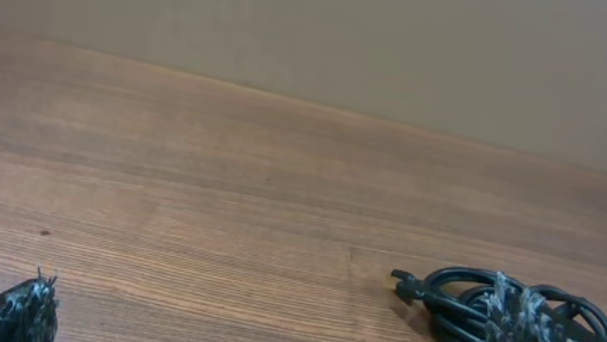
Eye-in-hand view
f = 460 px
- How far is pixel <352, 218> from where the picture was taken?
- around 423 mm
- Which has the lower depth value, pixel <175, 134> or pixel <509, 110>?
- pixel <175, 134>
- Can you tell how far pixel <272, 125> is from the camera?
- around 535 mm
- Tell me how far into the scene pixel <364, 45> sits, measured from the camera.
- around 587 mm
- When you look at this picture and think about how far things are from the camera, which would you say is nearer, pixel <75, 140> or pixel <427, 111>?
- pixel <75, 140>
